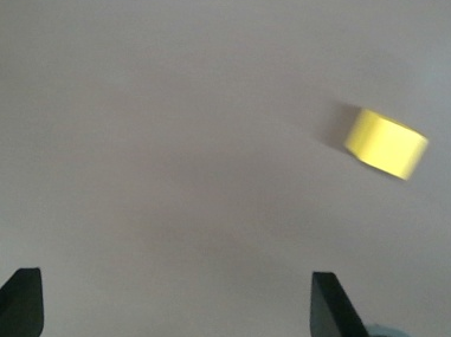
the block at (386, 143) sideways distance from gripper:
Right: 19.1 centimetres.
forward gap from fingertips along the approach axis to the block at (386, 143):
29.9 centimetres.
